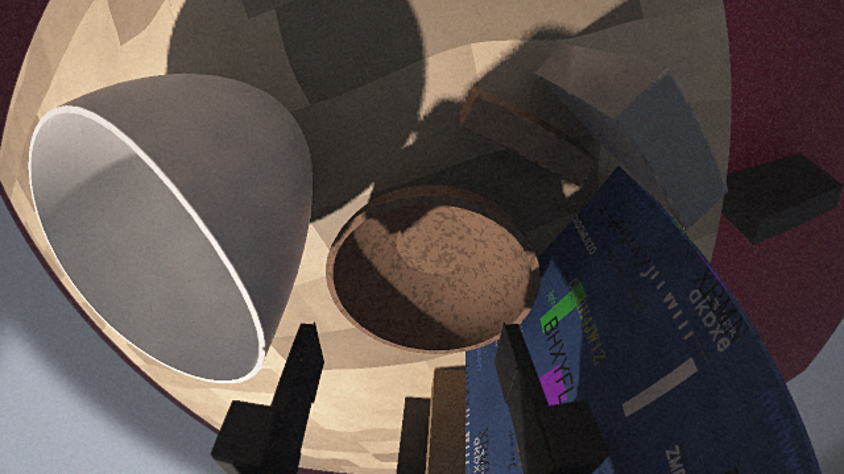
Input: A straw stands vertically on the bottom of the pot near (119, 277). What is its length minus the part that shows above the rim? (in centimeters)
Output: about 9.1 centimeters
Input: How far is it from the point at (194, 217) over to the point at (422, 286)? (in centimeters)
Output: about 14.0 centimeters
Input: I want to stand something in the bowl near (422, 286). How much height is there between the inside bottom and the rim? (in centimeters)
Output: about 3.6 centimeters
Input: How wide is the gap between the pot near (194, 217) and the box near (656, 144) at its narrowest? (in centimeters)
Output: about 9.1 centimeters
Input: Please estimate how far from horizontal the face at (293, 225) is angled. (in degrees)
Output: about 83 degrees
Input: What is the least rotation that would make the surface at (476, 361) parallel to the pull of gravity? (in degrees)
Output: about 0 degrees
